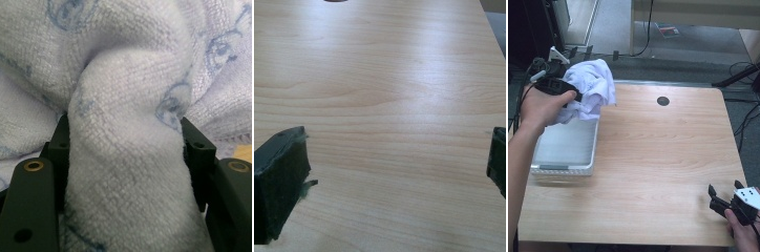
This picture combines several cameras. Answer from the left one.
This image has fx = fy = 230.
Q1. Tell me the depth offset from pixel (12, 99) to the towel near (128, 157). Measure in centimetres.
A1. I'd say -2.8 centimeters.

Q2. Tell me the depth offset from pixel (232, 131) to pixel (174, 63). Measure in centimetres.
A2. I'd say -5.1 centimeters.

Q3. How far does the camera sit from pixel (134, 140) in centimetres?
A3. Looks like 6.9 centimeters.

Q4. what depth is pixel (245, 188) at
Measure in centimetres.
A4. I'd estimate 6.8 centimeters.

